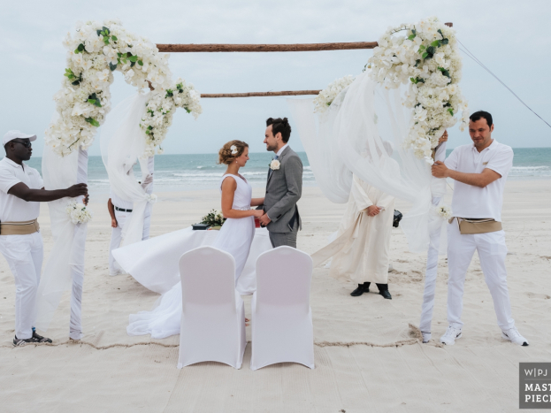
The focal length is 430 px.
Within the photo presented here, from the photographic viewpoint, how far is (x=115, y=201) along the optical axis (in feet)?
22.2

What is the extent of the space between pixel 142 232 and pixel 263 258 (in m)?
3.86

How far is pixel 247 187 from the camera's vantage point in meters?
4.45

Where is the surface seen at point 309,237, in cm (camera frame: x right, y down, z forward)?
(80, 74, 1027)

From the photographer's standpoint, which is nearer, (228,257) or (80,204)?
(228,257)

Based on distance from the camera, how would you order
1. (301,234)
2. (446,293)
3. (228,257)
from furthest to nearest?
(301,234)
(446,293)
(228,257)

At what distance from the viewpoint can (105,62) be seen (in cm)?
370

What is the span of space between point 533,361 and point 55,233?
4346mm

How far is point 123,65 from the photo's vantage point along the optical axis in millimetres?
3804

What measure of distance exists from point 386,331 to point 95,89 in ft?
11.7

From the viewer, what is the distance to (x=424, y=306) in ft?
13.4

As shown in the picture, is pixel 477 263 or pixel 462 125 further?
pixel 477 263

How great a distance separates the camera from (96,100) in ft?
12.4

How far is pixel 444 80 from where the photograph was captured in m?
3.53

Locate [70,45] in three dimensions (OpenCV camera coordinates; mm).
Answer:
(-1710, -1341, 3612)

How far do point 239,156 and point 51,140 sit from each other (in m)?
1.70

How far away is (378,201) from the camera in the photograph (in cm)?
567

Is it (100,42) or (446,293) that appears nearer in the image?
(100,42)

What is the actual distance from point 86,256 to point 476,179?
708 centimetres

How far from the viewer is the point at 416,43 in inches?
139

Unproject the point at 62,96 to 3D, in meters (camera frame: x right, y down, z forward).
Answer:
(-1.83, -0.94, 3.72)

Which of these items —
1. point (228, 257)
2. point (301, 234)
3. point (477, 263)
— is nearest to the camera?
point (228, 257)

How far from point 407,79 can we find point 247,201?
6.30ft
